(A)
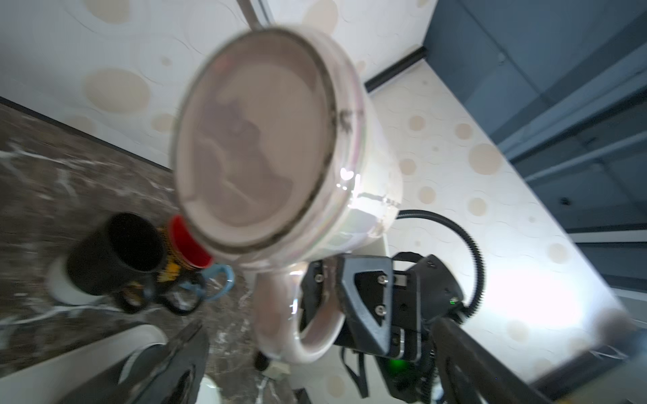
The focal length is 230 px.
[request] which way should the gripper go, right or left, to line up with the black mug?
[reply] left
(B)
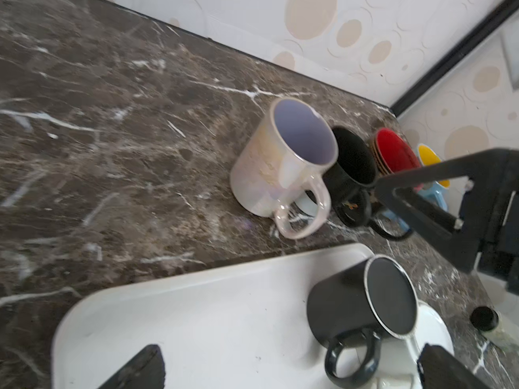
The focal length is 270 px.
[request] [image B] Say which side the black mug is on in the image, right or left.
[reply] right
